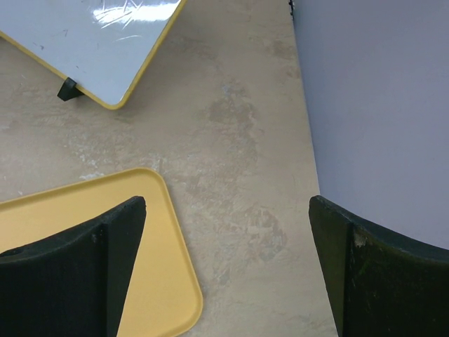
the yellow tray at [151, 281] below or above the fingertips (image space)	below
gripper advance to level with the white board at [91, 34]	28.8 centimetres
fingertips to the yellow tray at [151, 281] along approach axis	3.1 centimetres
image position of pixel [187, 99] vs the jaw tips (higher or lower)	higher
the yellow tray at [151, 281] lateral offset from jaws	9.9 centimetres to the left
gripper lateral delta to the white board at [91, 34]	18.2 centimetres to the left
